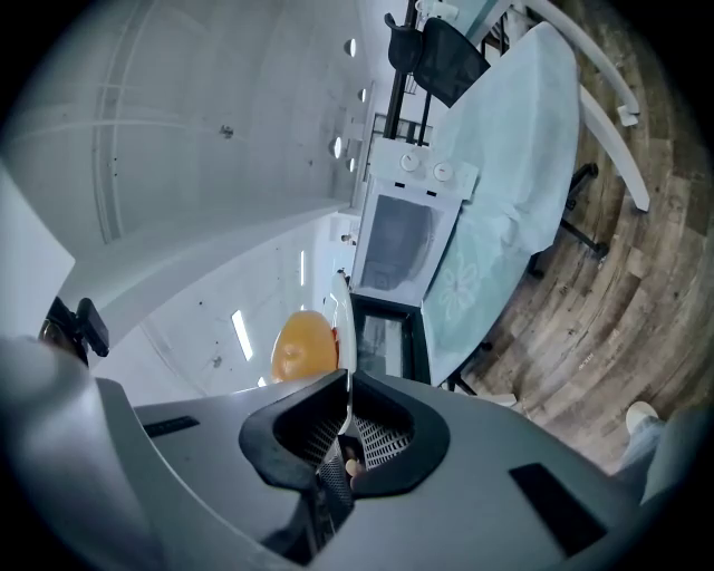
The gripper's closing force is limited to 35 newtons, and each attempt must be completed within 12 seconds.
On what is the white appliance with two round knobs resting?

On a cloth-covered table

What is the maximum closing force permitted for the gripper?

35 newtons

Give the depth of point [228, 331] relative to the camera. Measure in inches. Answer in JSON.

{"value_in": 115.5}

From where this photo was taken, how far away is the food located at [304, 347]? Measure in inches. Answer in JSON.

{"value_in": 4.8}

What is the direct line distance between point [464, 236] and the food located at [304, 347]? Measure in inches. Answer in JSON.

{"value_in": 15.8}

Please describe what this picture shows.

A wide-angle, sideways view shows a gripper near a thin white dish and a rounded orange-yellow item, with a white appliance on a pale blue-green table covering, a black chair and a wood-look floor in a bright room.

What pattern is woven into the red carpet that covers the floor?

The floor is not covered in red carpet; it has a brown wood-plank surface.

